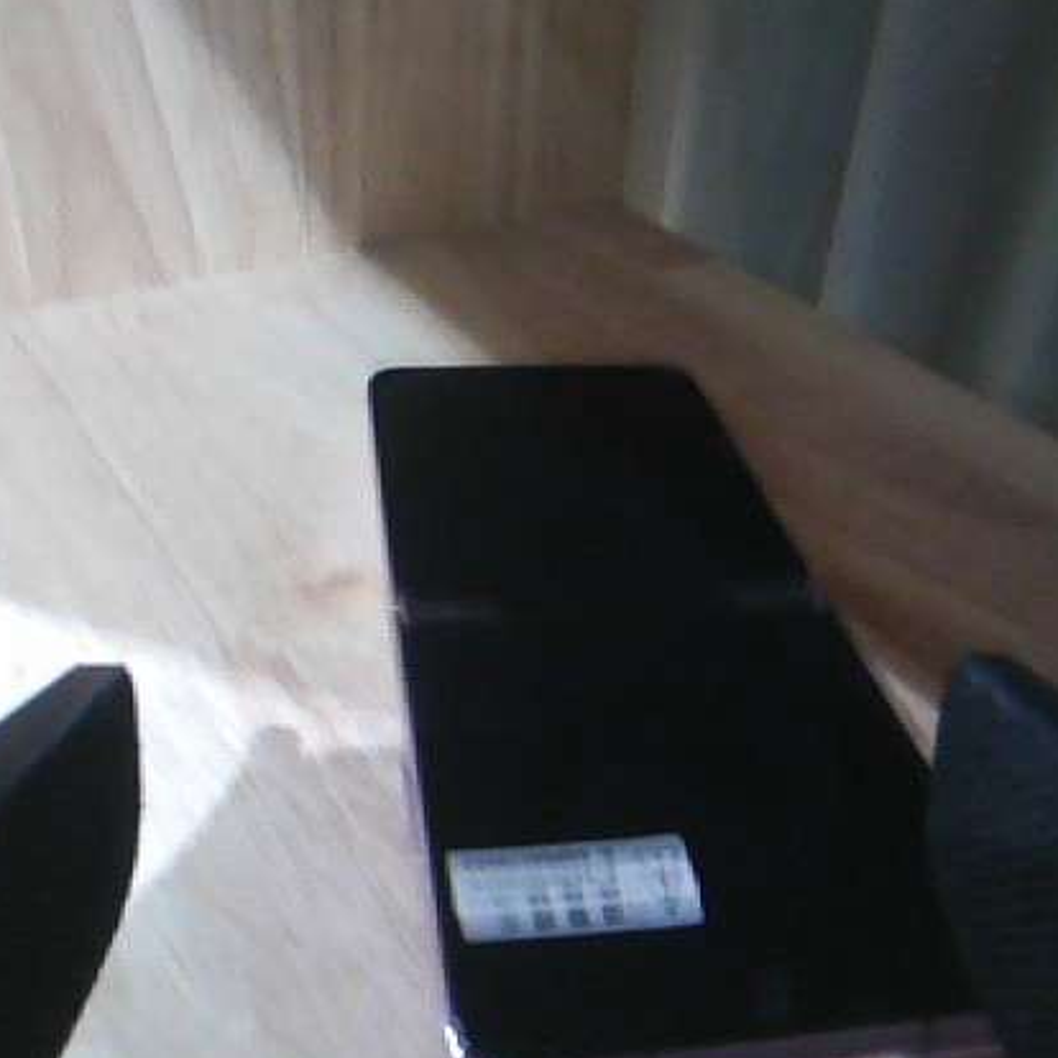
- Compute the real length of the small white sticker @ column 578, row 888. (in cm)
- 3.4 cm
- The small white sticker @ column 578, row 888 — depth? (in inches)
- 6.9 in
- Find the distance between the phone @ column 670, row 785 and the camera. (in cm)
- 19.2 cm
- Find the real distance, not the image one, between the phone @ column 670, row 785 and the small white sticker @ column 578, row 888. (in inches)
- 1.0 in
